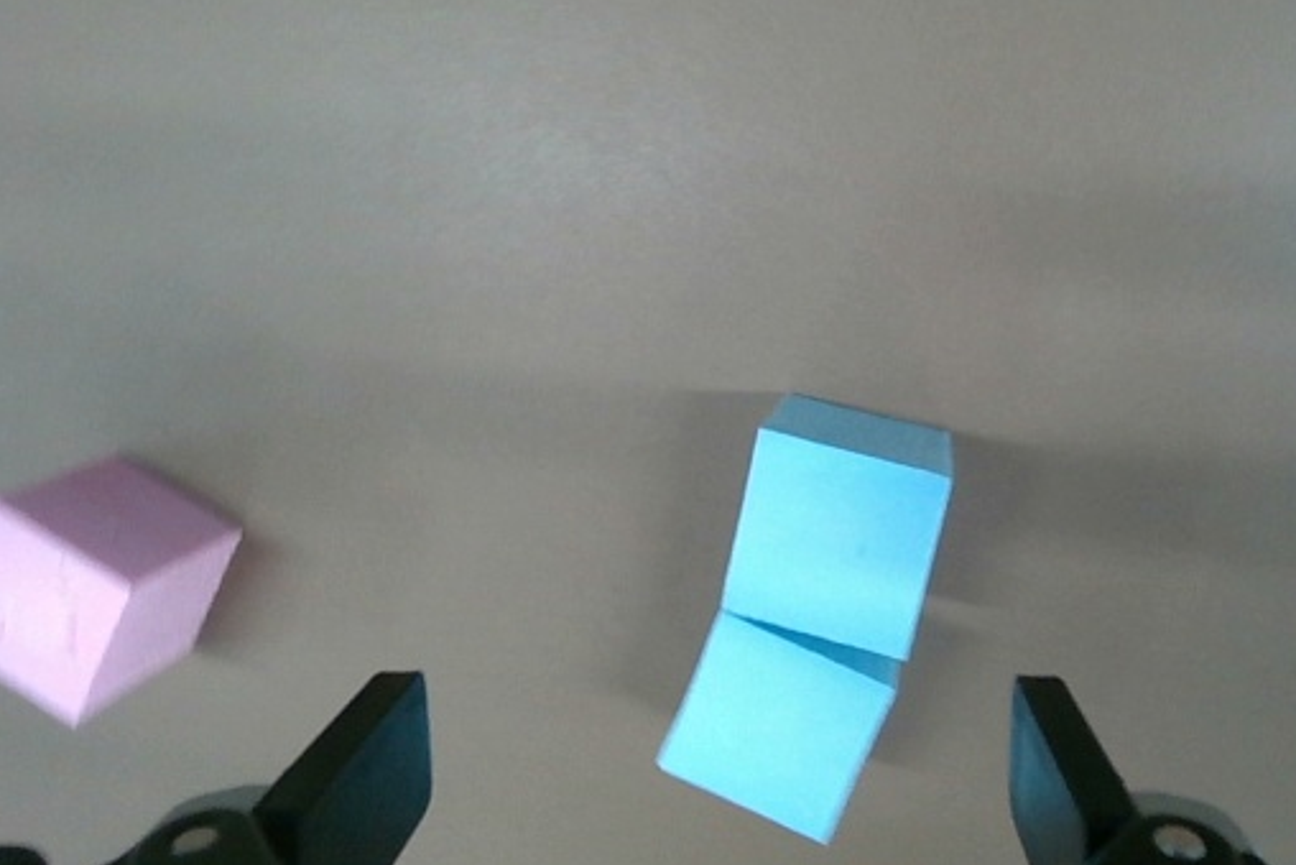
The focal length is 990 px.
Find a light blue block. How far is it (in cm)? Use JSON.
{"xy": [776, 728], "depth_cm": 31.4}
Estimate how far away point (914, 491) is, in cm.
29.5
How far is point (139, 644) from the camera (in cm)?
36.4
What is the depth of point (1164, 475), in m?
0.34
